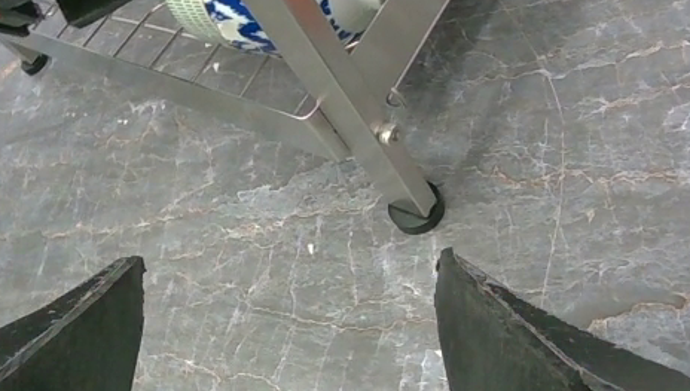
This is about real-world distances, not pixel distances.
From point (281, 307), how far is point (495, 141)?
4.6 inches.

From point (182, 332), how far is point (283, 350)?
2.3 inches.

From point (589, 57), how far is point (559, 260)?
3.7 inches.

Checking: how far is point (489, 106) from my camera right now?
11.5 inches.

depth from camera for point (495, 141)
11.0 inches.

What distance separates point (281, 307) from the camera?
11.3 inches.

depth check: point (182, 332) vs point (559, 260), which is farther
Point (182, 332).

